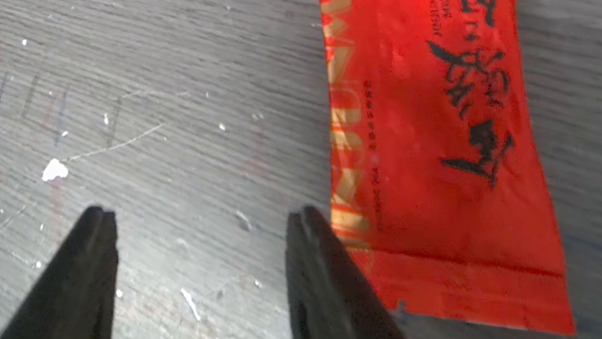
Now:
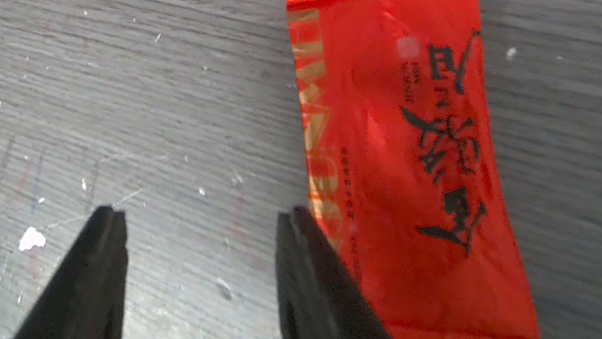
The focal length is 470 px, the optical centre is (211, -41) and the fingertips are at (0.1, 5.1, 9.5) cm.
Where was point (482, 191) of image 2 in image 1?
[510, 124]
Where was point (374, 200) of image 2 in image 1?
[397, 132]
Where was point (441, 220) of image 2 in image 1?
[466, 152]
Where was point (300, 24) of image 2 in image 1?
out of view
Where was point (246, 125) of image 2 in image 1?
[268, 63]
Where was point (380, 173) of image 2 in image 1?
[404, 105]
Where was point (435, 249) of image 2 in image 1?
[459, 180]
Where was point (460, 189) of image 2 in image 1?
[487, 121]
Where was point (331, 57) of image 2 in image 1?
out of view
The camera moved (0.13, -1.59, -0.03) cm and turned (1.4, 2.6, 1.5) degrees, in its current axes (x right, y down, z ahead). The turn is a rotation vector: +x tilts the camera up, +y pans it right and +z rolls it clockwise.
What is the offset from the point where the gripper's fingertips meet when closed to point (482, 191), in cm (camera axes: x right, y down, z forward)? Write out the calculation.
Same point in image 1: (510, 124)
Lens distortion: small
Without the rotation = (510, 124) rotated by (-1.4, -2.6, -1.5) degrees = (487, 125)
Shift in y = 125 - 191 = -66 px
Pixels from centre = 125 - (-41) = 166 px
Depth = (focal length * move down - pixels from centre * move ahead) / shift = (470 * (-1.59) - 166 * (-0.03)) / (-66) = (-747.3 - (-4.98)) / (-66) = -742.32 / (-66) = 11.2 cm
Right of the camera ≈ 6.5 cm
Down from the camera ≈ 5.2 cm
From the fingertips = (right, down, depth) - fingertips = (6.5, 5.2, 11.2) - (0.1, 5.1, 9.5) = (6.4, 0.1, 1.7) cm
Between the fingers? no
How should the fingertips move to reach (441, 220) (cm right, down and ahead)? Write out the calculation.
Same point in image 1: (466, 152)
Lens distortion: small, but non-square pixels can throw off triangulation
Depth ≈ 12.2 cm
Right of the camera ≈ 6.0 cm
Down from the camera ≈ 6.3 cm
From the fingertips = (right, down, depth) - fingertips = (6.0, 6.3, 12.2) - (0.1, 5.1, 9.5) = (5.9, 1.2, 2.7) cm
Between the fingers? no
